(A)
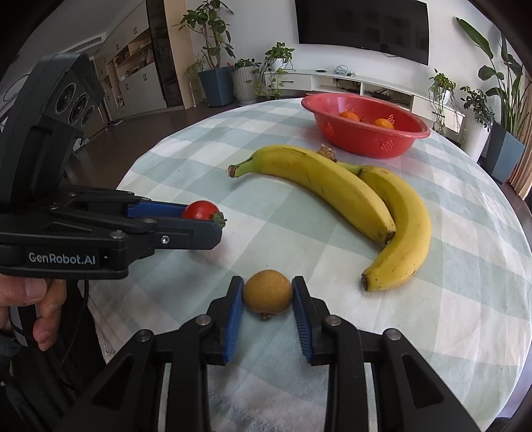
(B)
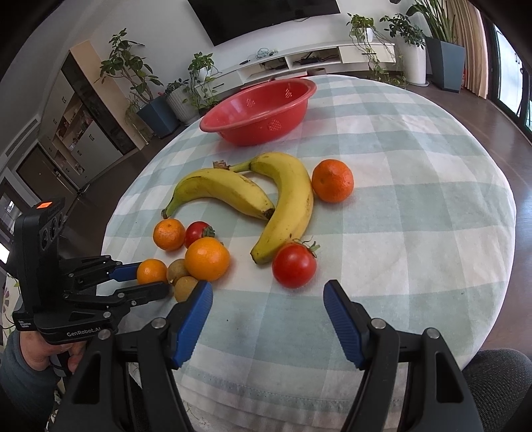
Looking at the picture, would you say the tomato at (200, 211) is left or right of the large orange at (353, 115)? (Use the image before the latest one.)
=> left
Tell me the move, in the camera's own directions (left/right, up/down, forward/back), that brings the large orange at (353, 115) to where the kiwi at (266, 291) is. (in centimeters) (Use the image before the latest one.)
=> left by 13.3, down by 20.7, back by 15.4
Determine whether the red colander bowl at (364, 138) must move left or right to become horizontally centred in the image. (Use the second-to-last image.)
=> left
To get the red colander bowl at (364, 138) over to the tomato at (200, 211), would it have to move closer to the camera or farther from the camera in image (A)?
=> closer
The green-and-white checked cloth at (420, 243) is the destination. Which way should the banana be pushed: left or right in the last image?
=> right
